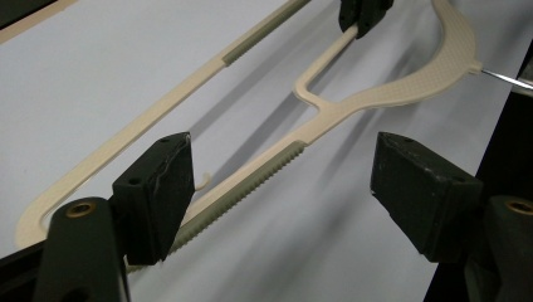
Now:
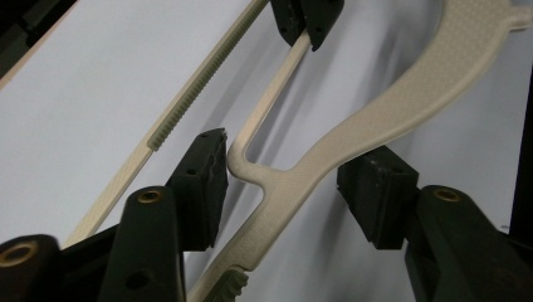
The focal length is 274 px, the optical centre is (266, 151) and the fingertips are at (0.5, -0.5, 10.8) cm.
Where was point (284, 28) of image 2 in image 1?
[343, 16]
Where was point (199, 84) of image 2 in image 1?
[262, 34]
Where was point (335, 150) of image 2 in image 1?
[364, 100]
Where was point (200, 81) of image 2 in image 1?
[263, 31]
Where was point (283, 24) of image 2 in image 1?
[344, 13]
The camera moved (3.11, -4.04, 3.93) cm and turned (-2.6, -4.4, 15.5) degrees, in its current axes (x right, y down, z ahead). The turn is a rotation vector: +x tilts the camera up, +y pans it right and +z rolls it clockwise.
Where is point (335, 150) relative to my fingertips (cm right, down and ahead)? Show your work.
In image 1: (364, 100)
Lens distortion: small
With the camera's turn undone = (364, 100) rotated by (2.6, 4.4, -15.5) degrees = (370, 57)
Shift in y = 57 - 150 = -93 px
Pixels from centre = 57 - 151 = -94 px
Depth = (focal length × move down - pixels from centre × move ahead) / shift = (274 × (-4.04) - (-94) × 3.93) / (-93) = (-1106.96 - (-369.42)) / (-93) = -737.54 / (-93) = 7.9 cm
Right of the camera = (x - centre x) × depth / focal length = (335 - 266) × 7.9 / 274 = 2.0 cm
Down from the camera = (y - centre y) × depth / focal length = (150 - 151) × 7.9 / 274 = 0.0 cm
From the fingertips = (right, down, depth) - fingertips = (2.0, 0.0, 7.9) - (0.5, -0.5, 10.8) = (1.5, 0.5, -2.9) cm
Between the fingers? maybe
